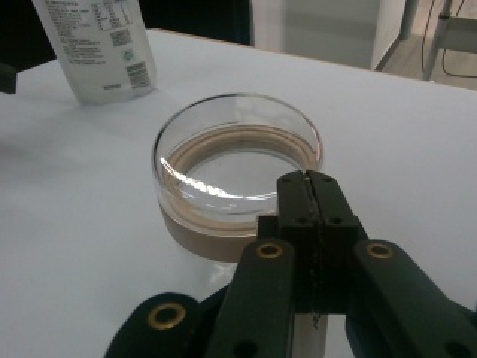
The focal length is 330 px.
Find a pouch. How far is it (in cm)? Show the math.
Position in the image: (99, 48)
Endpoints: (57, 56), (145, 33)
Size in pixels = sqrt((145 - 57)**2 + (56 - 33)**2) = 91 px
Physical size ~ 9.9 cm
Distance from the camera = focal length * physical size / size in pixels = 330 * 9.9 / 91 = 35.9 cm
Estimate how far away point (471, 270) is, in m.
0.21
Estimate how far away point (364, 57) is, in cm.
172.4
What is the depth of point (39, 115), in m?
0.38
